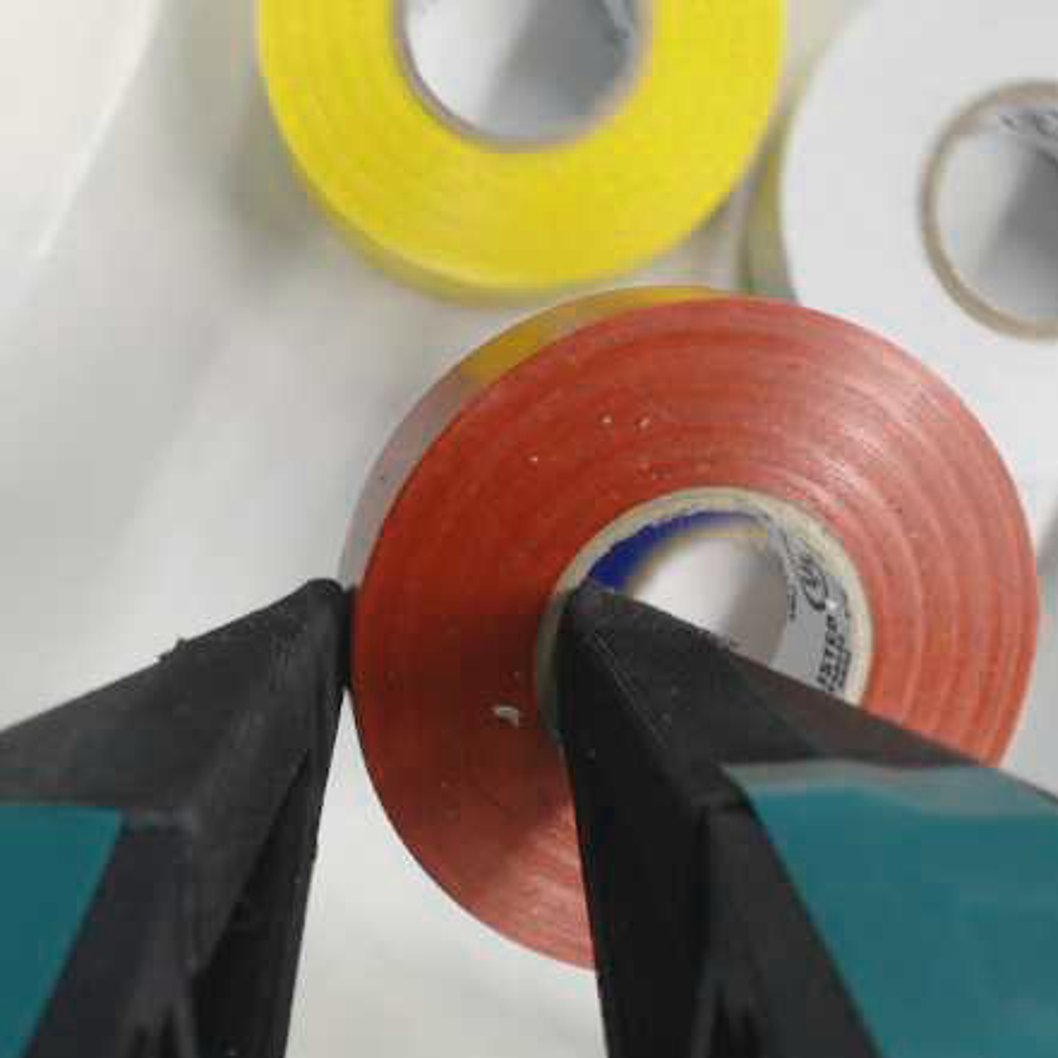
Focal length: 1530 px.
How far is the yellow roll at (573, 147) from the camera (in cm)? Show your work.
Real size ≈ 6.6 cm
Edges: (289, 147), (754, 147)
Size in the image = 754 - 289 = 465 px
Depth = focal length * real size / size in the image = 1530 * 6.6 / 465 = 21.7 cm
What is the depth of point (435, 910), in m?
0.23
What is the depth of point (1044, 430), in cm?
21.8
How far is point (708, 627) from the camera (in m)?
0.23
